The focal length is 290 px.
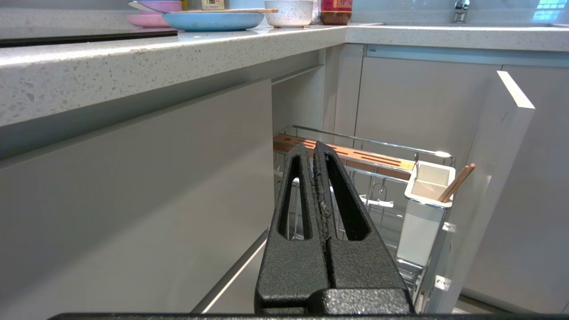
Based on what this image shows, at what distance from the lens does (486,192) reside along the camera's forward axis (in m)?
0.419

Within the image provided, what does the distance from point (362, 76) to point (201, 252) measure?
0.618 metres

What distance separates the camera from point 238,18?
20.03 inches

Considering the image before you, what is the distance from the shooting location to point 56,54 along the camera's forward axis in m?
0.218

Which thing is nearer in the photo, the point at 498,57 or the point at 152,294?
the point at 152,294

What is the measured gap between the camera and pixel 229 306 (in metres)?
0.559

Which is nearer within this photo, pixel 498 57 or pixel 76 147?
pixel 76 147

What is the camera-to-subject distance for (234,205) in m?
0.508

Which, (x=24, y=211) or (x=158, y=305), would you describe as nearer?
(x=24, y=211)

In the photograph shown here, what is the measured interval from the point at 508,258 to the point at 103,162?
3.284 ft

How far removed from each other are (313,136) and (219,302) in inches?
19.96

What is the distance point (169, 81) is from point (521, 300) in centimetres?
108.6

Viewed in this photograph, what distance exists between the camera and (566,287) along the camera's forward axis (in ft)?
2.493

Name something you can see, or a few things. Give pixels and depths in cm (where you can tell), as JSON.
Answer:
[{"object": "counter", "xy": [134, 53], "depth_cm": 25.3}, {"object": "blue plate", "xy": [214, 20], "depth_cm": 49.3}, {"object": "white bowl", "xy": [289, 11]}, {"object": "rack", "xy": [369, 144]}, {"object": "white cup", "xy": [425, 209], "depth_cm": 51.4}]

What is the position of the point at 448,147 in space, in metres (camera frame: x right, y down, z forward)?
(0.439, -0.049, 0.761)

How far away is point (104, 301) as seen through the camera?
323 millimetres

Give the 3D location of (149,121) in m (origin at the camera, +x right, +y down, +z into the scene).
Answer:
(-0.149, -0.049, 0.319)

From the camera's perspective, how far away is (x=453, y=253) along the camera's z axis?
0.534 meters
